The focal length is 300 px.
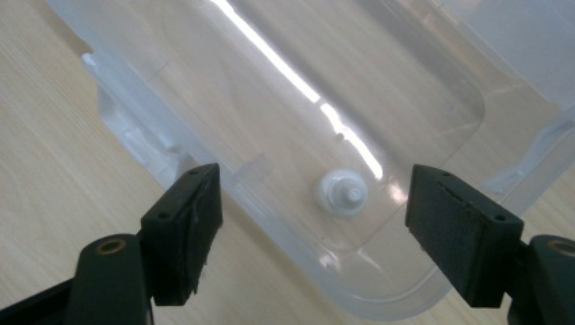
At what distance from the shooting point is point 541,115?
0.770 feet

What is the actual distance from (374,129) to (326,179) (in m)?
0.056

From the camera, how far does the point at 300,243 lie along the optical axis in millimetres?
230

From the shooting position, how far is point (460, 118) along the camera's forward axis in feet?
0.772

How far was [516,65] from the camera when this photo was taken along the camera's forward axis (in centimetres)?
23.8

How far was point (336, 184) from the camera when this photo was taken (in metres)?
0.233

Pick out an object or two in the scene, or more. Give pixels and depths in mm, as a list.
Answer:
- box (168, 127): 136 mm

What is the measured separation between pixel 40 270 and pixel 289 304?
199mm

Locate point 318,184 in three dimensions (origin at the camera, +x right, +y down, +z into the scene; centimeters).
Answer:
(2.4, 1.8, 23.3)

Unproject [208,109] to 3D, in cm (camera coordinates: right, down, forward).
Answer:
(-6.4, -4.3, 23.8)

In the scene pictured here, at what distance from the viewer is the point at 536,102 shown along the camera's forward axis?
0.773 ft

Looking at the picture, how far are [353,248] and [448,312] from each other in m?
0.088

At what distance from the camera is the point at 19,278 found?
9.12 inches

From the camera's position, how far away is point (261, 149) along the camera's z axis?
0.773 feet

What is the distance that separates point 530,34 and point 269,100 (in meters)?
0.220
